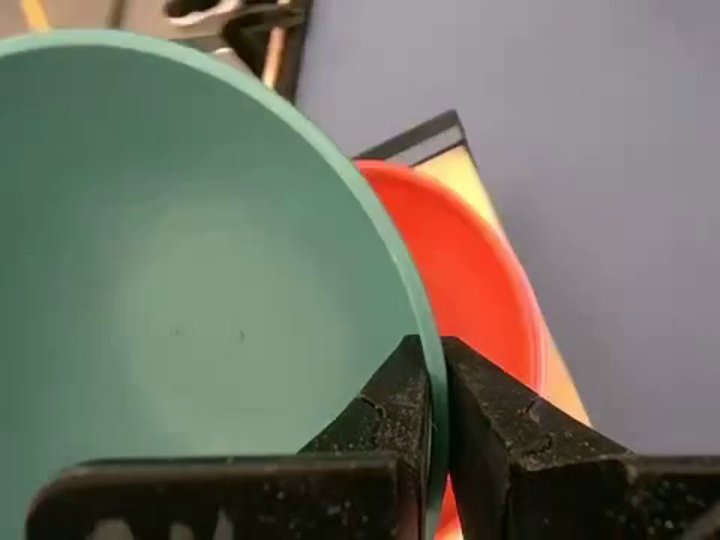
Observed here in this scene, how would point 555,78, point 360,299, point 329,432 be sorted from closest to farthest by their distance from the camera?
point 329,432 < point 360,299 < point 555,78

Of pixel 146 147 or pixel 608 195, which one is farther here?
pixel 608 195

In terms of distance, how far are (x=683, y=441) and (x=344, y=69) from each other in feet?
1.624

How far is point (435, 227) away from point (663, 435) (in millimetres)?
300

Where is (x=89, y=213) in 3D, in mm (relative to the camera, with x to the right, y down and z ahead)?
(-74, -15, 137)

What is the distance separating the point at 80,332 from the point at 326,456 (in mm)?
139

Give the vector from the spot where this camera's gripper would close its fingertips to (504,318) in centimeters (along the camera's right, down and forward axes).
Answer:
(3.9, -0.2, 7.3)

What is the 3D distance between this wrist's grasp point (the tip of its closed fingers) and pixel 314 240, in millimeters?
43

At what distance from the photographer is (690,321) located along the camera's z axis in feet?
1.227

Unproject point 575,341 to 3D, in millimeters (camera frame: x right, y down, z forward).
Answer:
(184, 61, 403)

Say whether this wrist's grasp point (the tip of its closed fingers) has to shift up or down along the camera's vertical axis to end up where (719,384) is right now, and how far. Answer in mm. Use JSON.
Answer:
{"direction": "down", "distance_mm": 69}

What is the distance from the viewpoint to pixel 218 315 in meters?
0.144

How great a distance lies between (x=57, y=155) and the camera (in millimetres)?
127

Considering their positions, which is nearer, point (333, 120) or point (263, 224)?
point (263, 224)

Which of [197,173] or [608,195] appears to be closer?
[197,173]

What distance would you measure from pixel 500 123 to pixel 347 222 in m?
0.411

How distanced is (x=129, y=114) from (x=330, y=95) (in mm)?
470

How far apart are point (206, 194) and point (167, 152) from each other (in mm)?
14

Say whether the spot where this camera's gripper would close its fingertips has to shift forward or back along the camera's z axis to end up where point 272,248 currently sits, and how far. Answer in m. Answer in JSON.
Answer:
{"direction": "forward", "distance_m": 0.024}

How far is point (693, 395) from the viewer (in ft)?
1.186

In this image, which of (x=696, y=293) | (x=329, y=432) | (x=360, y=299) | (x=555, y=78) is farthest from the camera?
(x=555, y=78)

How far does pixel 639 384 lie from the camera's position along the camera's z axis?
37.7cm

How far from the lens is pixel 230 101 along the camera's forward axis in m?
0.111

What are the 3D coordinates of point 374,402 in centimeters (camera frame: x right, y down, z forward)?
(0.2, 2.0, 7.2)

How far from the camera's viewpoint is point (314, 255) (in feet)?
0.418

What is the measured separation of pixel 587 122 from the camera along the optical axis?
1.465ft

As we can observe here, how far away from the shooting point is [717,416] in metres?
0.352
